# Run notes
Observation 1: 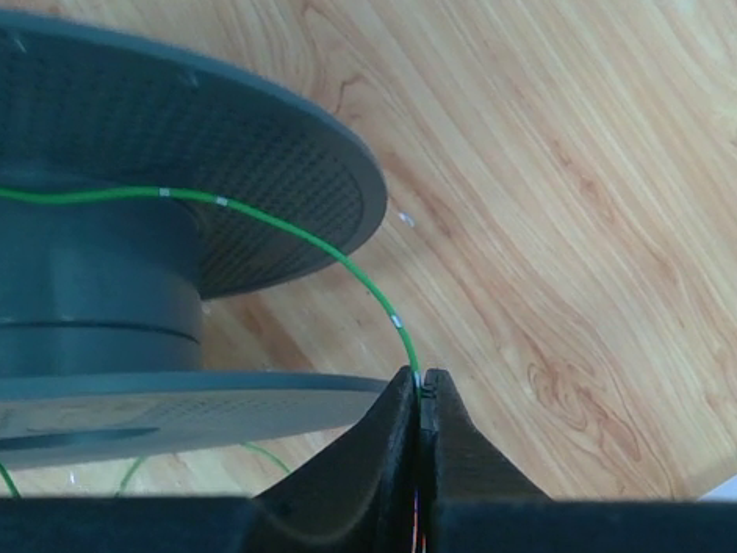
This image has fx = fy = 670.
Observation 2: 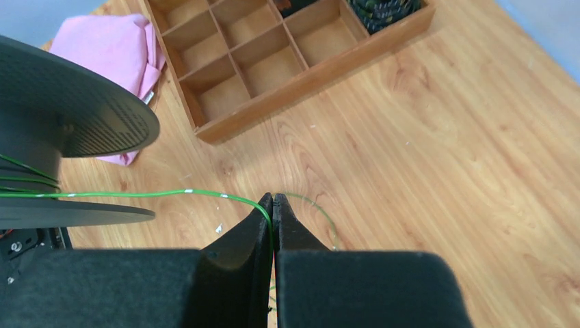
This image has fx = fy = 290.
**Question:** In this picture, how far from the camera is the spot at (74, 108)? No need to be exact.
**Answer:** roughly 165 mm

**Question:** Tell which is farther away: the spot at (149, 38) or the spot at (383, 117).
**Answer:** the spot at (149, 38)

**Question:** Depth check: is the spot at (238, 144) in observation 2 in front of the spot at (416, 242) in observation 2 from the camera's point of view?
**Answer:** no

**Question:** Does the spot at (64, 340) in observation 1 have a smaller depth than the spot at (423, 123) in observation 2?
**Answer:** yes

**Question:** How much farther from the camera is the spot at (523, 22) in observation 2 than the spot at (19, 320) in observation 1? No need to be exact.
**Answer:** 209 mm

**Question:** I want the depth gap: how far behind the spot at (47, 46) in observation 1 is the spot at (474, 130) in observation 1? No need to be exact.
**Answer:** roughly 211 mm

